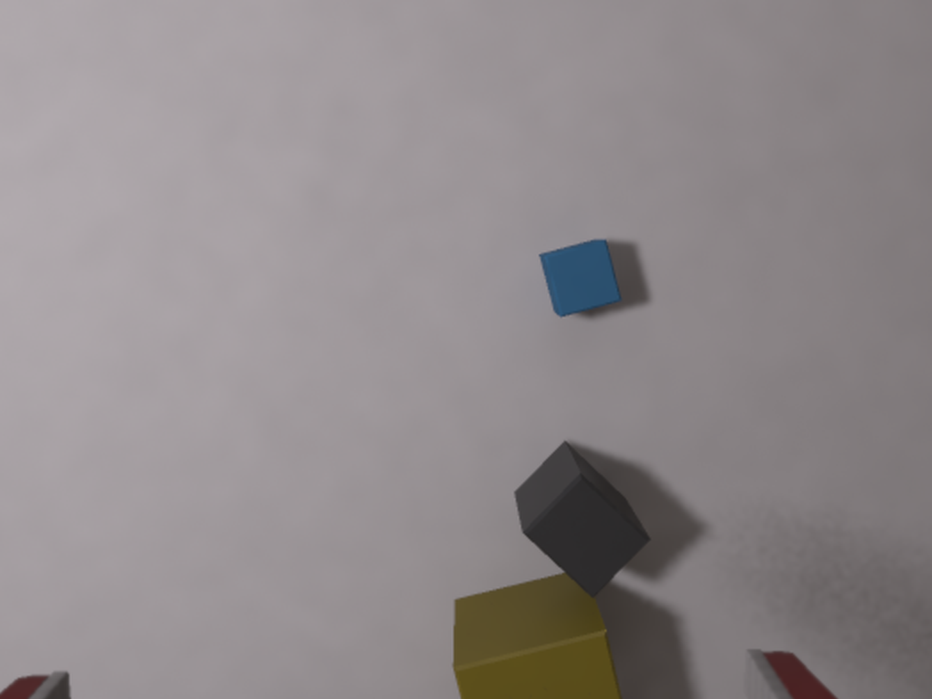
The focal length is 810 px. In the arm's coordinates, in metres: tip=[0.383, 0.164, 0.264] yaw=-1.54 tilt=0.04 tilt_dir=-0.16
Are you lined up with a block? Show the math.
Block: at (578, 520)
Where the gripper would land: (445, 383)
Gap right in the image ~ 0.052 m
Gap up in the image ~ -0.045 m
Image right, in the arm's axes = (cos(yaw), sin(yaw)) = (cos(-1.54), sin(-1.54)) = (0.031, -1.000)
Image up, in the arm's axes = (-sin(yaw), cos(yaw)) = (1.000, 0.031)
Move = gap right * image right + gap up * image up = 0.052 * (0.031, -1.000) + (-0.045) * (1.000, 0.031) = (-0.043, -0.053) m
Goal = tip + move = (0.383, 0.164) + (-0.043, -0.053) = (0.340, 0.111) m
Length of the move = sqrt((-0.043)**2 + (-0.053)**2) = 0.068 m
Lined up (within 0.02 m)? 0.068 >= 0.02, so no
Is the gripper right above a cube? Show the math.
Cube: at (580, 278)
Where the gripper would land: (445, 383)
Gap right in the image ~ 0.057 m
Gap up in the image ~ 0.047 m
Image right, in the arm's axes = (cos(yaw), sin(yaw)) = (cos(-1.54), sin(-1.54)) = (0.031, -1.000)
Image up, in the arm's axes = (-sin(yaw), cos(yaw)) = (1.000, 0.031)
Move = gap right * image right + gap up * image up = 0.057 * (0.031, -1.000) + 0.047 * (1.000, 0.031) = (0.049, -0.056) m
Goal = tip + move = (0.383, 0.164) + (0.049, -0.056) = (0.432, 0.108) m
Length of the move = sqrt(0.049**2 + (-0.056)**2) = 0.074 m
Lined up (within 0.02 m)? 0.074 >= 0.02, so no
